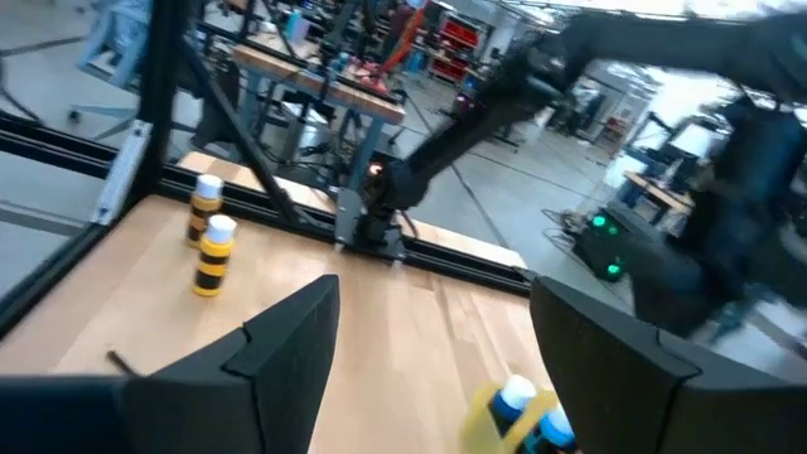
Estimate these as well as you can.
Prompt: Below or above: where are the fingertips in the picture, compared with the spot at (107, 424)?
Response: In the picture, the fingertips are above the spot at (107, 424).

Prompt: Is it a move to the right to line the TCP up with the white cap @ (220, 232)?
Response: No

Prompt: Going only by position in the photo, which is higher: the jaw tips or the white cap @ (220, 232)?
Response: In the photo, the white cap @ (220, 232) appears higher than the jaw tips.

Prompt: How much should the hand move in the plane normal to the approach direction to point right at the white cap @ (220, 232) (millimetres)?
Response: You'd move 212 mm to the left and 113 mm down.

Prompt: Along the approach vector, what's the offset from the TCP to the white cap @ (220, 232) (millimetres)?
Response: About 324 mm along the axis.

